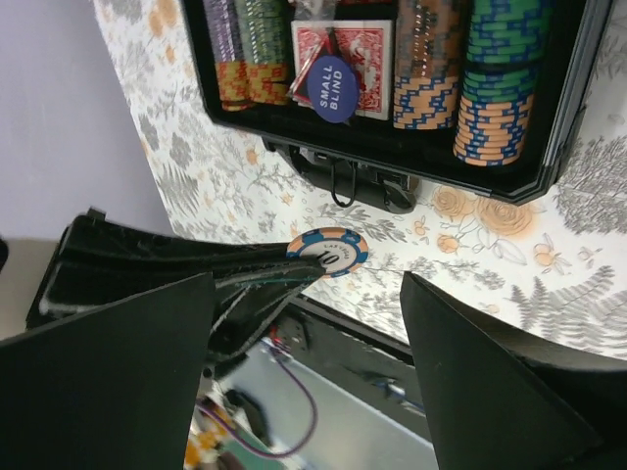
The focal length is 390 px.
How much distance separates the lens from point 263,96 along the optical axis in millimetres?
328

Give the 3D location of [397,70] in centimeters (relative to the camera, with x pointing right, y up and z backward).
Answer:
(5.3, 10.2, -23.6)

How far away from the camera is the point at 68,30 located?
23.48 inches

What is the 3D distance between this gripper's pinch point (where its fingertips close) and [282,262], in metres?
0.04

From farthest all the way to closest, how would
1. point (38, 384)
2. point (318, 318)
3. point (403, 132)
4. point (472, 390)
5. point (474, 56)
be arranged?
point (318, 318)
point (403, 132)
point (474, 56)
point (472, 390)
point (38, 384)

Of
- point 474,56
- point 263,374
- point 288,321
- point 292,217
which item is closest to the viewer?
point 474,56

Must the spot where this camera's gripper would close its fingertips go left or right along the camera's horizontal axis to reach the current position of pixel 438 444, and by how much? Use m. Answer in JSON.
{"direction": "right", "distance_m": 0.037}

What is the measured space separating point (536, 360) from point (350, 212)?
12.74 inches

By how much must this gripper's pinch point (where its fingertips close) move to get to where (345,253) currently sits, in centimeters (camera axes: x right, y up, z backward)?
(1.8, 1.0, -3.4)

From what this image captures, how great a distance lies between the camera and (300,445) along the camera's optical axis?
31.24 inches

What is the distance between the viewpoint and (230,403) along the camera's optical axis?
36.61 inches

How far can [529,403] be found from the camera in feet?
0.20

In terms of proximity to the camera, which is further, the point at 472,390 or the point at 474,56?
the point at 474,56

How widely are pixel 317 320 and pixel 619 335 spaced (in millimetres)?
333

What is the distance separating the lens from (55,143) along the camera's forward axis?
2.041 feet

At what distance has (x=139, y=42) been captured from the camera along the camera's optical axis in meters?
0.52

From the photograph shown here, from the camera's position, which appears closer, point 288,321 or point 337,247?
point 337,247

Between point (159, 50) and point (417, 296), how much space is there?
507mm

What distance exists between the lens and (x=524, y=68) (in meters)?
0.19

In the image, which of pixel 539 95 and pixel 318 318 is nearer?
pixel 539 95

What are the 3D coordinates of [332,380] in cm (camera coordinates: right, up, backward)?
(3.0, -21.0, -55.7)

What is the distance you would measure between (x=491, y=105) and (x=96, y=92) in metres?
0.66

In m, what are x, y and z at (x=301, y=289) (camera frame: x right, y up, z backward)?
(-0.005, -0.027, -0.195)

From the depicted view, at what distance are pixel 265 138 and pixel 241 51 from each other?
7.8 centimetres

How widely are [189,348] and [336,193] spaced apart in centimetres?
26.1

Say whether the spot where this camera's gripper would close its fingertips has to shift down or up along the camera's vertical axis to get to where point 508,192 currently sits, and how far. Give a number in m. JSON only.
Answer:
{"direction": "up", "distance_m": 0.042}

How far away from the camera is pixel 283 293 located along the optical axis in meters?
0.20
